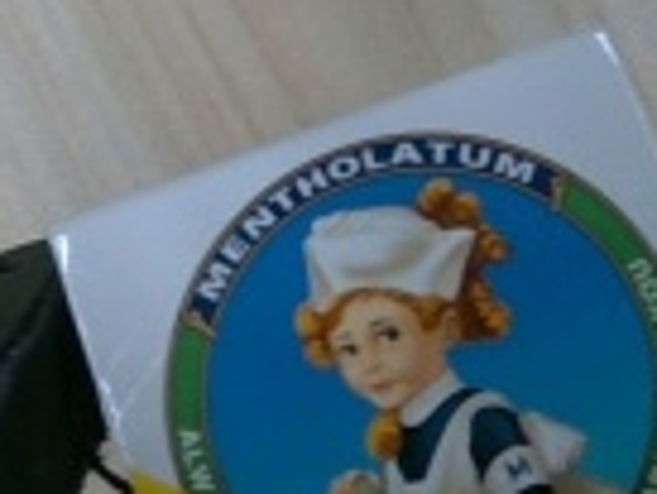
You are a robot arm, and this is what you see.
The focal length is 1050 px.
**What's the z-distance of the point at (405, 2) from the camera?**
14 centimeters

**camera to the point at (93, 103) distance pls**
14 centimeters

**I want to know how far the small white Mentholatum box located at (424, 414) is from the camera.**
8 centimeters

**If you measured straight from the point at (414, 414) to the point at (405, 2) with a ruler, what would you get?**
8 centimeters

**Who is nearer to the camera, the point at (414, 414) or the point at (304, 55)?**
the point at (414, 414)

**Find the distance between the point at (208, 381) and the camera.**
8 centimeters

